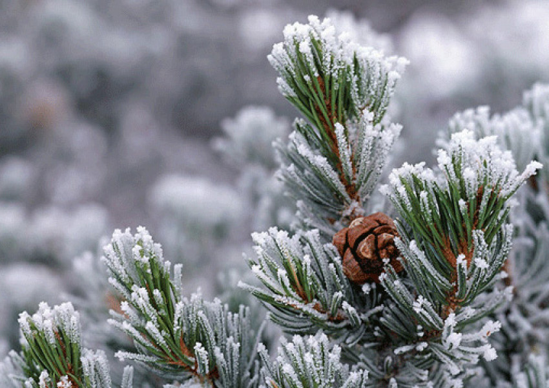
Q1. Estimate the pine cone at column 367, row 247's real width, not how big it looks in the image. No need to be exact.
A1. About 3 cm across.

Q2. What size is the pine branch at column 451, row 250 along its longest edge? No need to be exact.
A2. 9 cm end to end.

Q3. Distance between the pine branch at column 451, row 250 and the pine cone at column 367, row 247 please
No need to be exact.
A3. About 3 cm apart.

